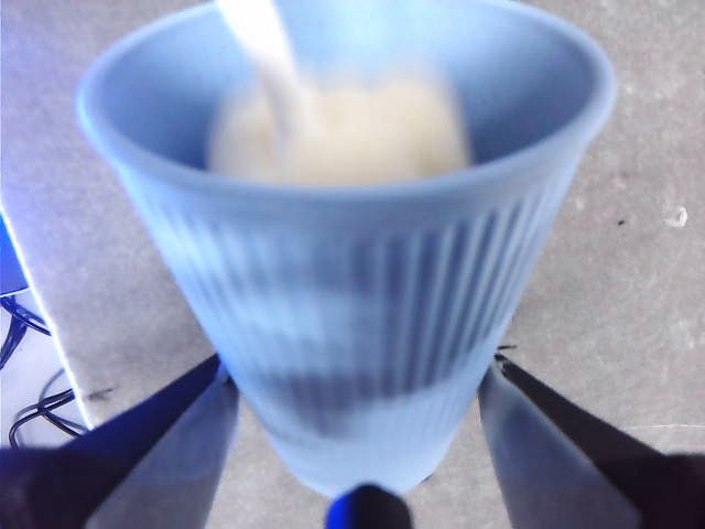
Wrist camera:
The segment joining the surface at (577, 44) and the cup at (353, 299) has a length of 11.1 cm.
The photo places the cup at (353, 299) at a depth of 6.8 cm.
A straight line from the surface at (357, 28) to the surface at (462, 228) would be 6.7 cm long.
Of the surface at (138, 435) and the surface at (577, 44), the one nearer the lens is the surface at (138, 435).
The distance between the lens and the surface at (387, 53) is 11.1 cm.
